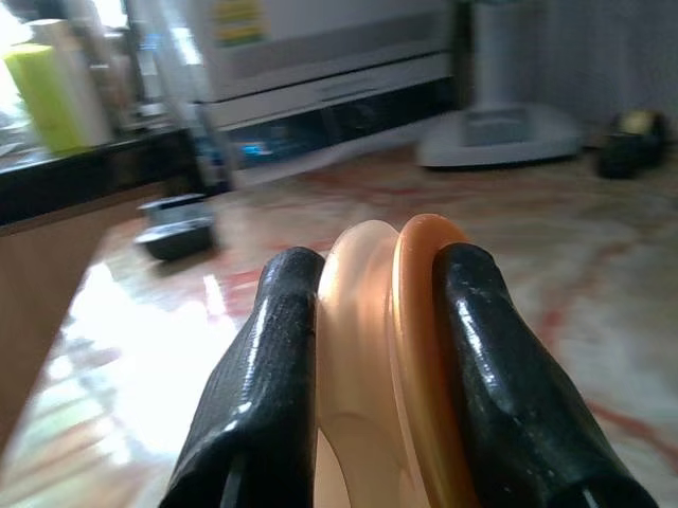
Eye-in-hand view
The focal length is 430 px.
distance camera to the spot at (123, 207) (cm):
90.2
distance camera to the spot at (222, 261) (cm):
50.7
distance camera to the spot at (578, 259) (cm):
38.6
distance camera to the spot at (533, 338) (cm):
6.7
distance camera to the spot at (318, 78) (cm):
86.6
